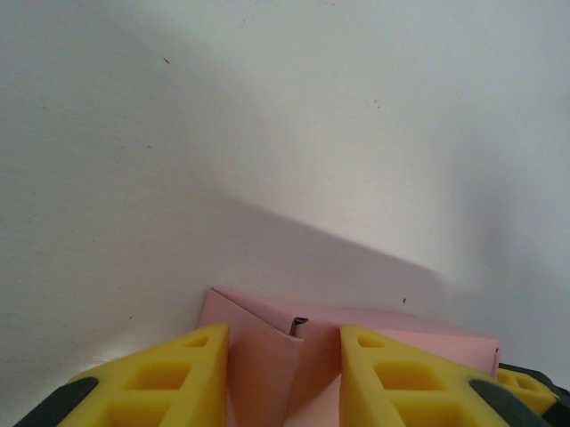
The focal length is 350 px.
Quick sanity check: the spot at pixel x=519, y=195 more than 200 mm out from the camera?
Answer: yes
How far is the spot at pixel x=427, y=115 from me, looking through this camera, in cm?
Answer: 18.8 cm
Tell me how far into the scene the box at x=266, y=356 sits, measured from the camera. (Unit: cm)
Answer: 8.2 cm
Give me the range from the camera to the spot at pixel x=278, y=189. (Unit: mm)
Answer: 128 mm
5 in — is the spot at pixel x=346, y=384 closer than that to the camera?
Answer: yes
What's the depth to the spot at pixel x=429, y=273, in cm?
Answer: 20.9 cm
